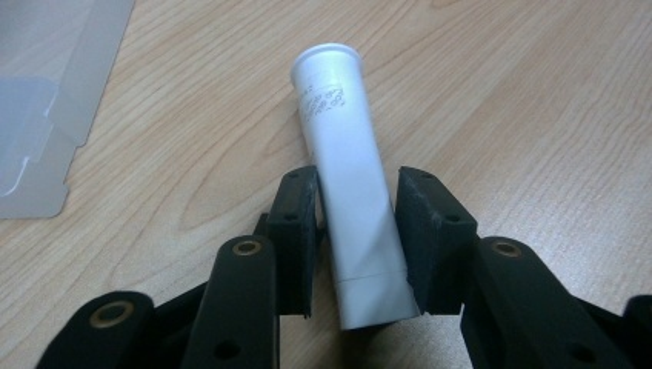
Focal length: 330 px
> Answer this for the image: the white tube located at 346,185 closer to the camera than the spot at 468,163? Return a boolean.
true
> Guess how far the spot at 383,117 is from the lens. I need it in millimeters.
132
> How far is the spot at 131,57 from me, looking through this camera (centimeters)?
14.8
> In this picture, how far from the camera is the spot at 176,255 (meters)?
0.111
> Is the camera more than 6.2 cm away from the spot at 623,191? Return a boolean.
true
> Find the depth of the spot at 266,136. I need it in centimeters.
12.9
